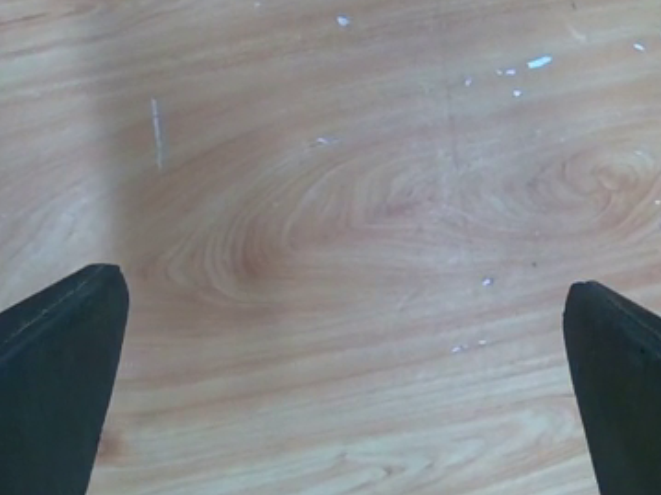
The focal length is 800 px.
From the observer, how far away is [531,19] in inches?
10.57

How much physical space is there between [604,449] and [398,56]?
16.8 cm

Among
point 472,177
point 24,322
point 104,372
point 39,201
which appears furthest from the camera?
point 472,177

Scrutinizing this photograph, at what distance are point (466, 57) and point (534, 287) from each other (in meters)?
0.085

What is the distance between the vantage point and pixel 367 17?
0.260 metres

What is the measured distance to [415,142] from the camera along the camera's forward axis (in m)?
0.269

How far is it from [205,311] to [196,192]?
0.040 metres

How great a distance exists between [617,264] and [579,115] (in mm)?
56

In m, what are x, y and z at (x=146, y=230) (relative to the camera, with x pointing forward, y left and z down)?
(0.259, 0.059, -0.006)

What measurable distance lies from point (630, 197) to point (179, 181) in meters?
0.159

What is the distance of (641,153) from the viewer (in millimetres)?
282

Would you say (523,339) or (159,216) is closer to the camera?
(159,216)

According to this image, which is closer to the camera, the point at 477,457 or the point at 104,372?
the point at 104,372

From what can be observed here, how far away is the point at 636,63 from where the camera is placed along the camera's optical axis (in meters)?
0.277

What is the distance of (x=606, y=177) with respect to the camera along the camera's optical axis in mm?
282

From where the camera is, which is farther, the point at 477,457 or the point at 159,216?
the point at 477,457

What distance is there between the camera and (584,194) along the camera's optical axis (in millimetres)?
281

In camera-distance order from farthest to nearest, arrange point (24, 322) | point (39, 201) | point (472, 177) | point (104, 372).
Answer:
point (472, 177) → point (39, 201) → point (104, 372) → point (24, 322)

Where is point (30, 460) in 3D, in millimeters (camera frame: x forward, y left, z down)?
(109, 40, 29)

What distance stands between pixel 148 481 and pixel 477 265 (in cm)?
13.3

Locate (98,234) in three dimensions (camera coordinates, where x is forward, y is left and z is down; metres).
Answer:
(0.257, 0.074, -0.004)

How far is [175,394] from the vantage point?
26.8cm

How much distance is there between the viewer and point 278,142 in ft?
0.857
